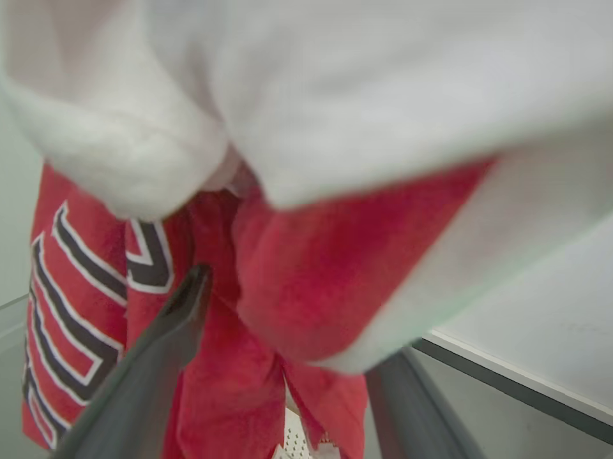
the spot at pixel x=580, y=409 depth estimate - 583mm
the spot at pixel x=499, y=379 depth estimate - 648mm
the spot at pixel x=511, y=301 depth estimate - 609mm
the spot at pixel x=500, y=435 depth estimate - 539mm
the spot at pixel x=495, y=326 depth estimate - 641mm
